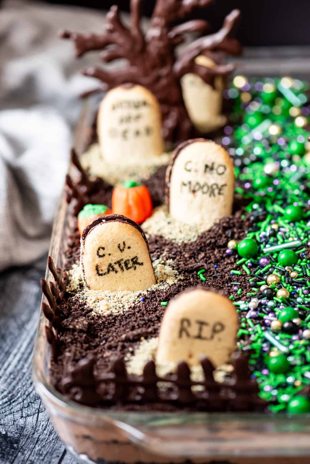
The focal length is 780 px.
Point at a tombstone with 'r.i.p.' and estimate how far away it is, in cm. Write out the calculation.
Location: (198, 328)
Endpoints: (156, 355), (233, 305)
Apparent size = sqrt((233 - 156)^2 + (355 - 305)^2) = 92 px
Physical size ≈ 4.2 cm
Depth = focal length * physical size / apparent size = 780 * 4.2 / 92 = 35.6 cm
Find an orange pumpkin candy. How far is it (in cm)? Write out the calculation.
Location: (132, 201)
Endpoints: (115, 187), (149, 215)
Apparent size = sqrt((149 - 115)^2 + (215 - 187)^2) = 44 px
Physical size ≈ 2.7 cm
Depth = focal length * physical size / apparent size = 780 * 2.7 / 44 = 47.9 cm
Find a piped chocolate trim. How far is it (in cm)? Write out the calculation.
Location: (151, 393)
Endpoints: (62, 382), (258, 390)
Apparent size = sqrt((258 - 62)^2 + (390 - 382)^2) = 196 px
Physical size ≈ 8.8 cm
Depth = focal length * physical size / apparent size = 780 * 8.8 / 196 = 35.0 cm
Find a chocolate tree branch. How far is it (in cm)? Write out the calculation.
Location: (209, 46)
Endpoints: (175, 75), (240, 14)
Apparent size = sqrt((240 - 175)^2 + (75 - 14)^2) = 89 px
Physical size ≈ 6.5 cm
Depth = focal length * physical size / apparent size = 780 * 6.5 / 89 = 57.0 cm
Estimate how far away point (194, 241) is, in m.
0.458
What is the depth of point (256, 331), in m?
0.386
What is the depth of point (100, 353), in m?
0.383
